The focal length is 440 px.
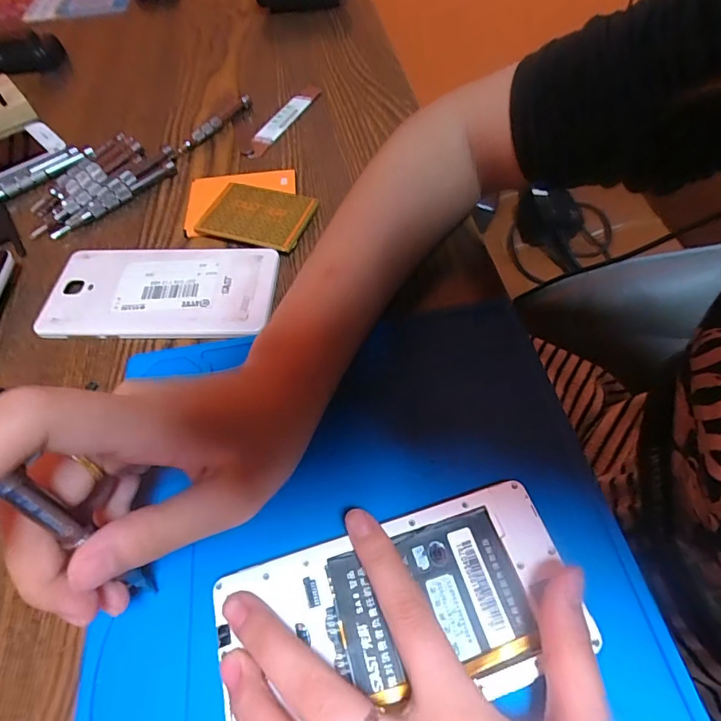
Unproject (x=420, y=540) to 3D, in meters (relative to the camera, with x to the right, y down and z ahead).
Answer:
(0.026, 0.078, 0.193)

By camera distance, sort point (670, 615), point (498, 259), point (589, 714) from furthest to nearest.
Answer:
point (498, 259)
point (670, 615)
point (589, 714)

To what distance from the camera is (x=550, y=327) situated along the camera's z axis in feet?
1.766

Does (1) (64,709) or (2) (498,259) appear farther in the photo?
(2) (498,259)

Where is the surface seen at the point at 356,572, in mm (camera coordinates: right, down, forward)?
(-2, 90, 188)

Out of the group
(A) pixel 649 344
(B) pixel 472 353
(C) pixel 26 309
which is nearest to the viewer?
(B) pixel 472 353

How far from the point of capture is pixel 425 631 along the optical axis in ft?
0.523

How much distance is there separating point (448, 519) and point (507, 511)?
26mm

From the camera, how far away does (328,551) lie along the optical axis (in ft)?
0.622

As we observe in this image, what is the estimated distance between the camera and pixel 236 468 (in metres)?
0.159

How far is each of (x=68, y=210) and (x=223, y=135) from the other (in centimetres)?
14.7

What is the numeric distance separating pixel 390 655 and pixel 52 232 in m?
0.347

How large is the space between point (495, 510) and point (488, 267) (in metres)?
0.158

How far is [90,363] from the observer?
26.2 centimetres

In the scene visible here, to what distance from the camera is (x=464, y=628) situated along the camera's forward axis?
6.88 inches

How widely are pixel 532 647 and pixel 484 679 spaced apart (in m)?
0.022

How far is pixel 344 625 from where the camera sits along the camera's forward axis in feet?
0.578

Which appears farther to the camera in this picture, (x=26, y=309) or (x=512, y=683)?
(x=26, y=309)

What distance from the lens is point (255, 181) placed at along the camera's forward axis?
33.9 centimetres

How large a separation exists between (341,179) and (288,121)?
101mm

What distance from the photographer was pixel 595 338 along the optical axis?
523mm

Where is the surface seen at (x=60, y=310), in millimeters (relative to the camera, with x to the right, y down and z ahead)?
(-187, -31, 277)

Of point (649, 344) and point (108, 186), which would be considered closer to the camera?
point (108, 186)
